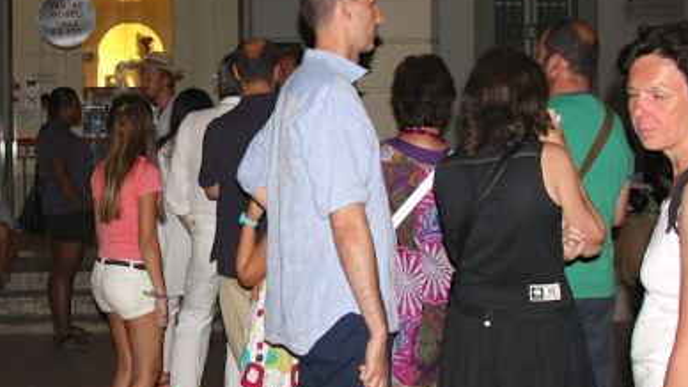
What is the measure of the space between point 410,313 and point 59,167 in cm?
556

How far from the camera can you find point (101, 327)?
40.1 ft

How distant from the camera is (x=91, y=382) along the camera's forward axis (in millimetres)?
9736

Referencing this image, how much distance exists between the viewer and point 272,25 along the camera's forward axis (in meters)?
14.3

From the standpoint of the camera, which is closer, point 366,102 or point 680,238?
point 680,238

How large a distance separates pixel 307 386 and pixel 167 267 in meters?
3.50

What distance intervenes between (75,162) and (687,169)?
786 centimetres

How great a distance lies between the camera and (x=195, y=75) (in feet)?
60.4

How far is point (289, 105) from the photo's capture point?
183 inches

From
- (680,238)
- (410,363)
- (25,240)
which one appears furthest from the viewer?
(25,240)

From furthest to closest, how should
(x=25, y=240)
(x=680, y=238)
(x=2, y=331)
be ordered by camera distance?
(x=25, y=240) → (x=2, y=331) → (x=680, y=238)

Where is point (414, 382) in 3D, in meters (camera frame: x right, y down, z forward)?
(0.29, 0.80, 5.87)

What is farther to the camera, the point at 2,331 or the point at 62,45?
the point at 62,45

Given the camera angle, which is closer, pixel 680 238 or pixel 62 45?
pixel 680 238

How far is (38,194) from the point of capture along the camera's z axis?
11151 millimetres

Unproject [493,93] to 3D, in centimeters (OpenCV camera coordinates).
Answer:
(50, -33, 465)

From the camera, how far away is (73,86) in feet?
57.3

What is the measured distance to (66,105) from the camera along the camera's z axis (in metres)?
10.8

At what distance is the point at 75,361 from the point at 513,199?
270 inches

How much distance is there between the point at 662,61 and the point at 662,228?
43 centimetres

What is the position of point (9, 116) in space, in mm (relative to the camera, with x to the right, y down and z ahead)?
(-3489, -808, 14184)

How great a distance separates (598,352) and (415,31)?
30.3 ft

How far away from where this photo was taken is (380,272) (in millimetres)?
4584
